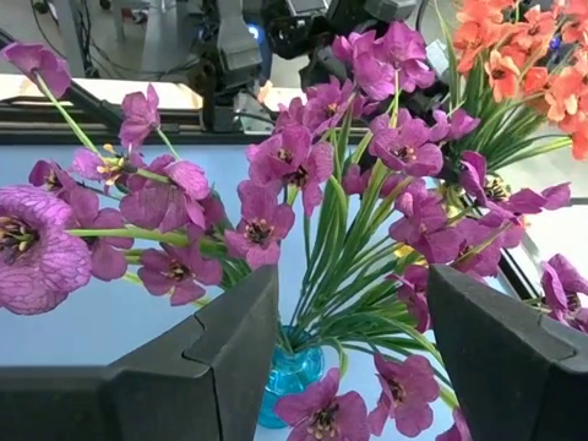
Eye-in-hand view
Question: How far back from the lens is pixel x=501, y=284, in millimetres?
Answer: Depth: 535 millimetres.

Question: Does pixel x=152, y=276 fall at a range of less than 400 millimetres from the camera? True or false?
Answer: true

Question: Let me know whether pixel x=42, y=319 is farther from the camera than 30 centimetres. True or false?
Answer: true

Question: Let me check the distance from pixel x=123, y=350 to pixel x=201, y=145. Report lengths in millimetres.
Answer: Estimated: 341 millimetres.

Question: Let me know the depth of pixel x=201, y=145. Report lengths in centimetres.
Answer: Close to 63.9 centimetres.

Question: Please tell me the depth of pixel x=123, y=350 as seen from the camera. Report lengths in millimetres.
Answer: The depth is 405 millimetres.

